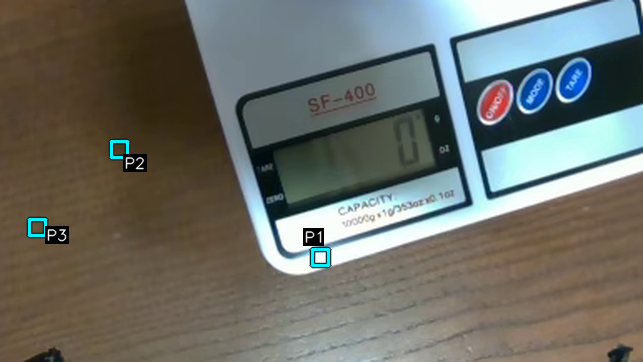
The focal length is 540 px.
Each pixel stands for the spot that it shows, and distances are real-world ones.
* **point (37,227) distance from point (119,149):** 4.0 centimeters
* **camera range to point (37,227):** 19.4 centimeters
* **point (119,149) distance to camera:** 19.6 centimeters
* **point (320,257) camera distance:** 18.3 centimeters
